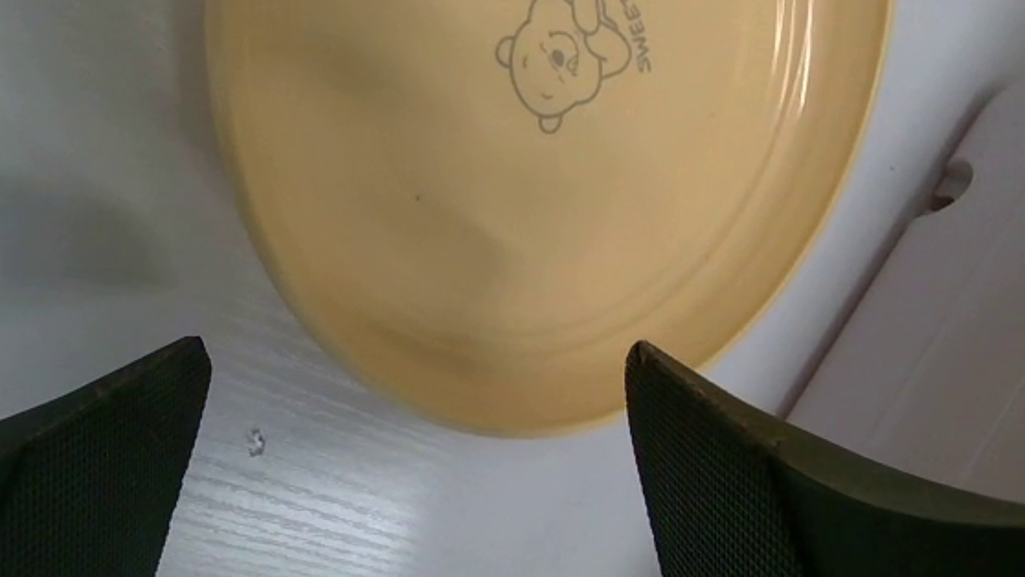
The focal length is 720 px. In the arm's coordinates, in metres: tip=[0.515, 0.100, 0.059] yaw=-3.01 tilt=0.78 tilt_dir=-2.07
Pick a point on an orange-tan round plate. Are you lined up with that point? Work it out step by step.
Orange-tan round plate: at (544, 76)
Spot straight below the gripper: (354, 310)
Gap right in the picture ≈ 0.056 m
Gap up in the picture ≈ 0.054 m
Picture right, in the arm's axes = (cos(yaw), sin(yaw)) = (cos(-3.01), sin(-3.01)) = (-0.991, -0.131)
Picture up, in the arm's axes = (-sin(yaw), cos(yaw)) = (0.131, -0.991)
Move = gap right · picture right + gap up · picture up = 0.056 · (-0.991, -0.131) + 0.054 · (0.131, -0.991) = (-0.048, -0.061) m
Goal = tip + move = (0.515, 0.100) + (-0.048, -0.061) = (0.467, 0.039) m
Length of the move = √((-0.048)² + (-0.061)²) = 0.078 m
Lined up (within 0.02 m)? 0.078 ≥ 0.02, so no
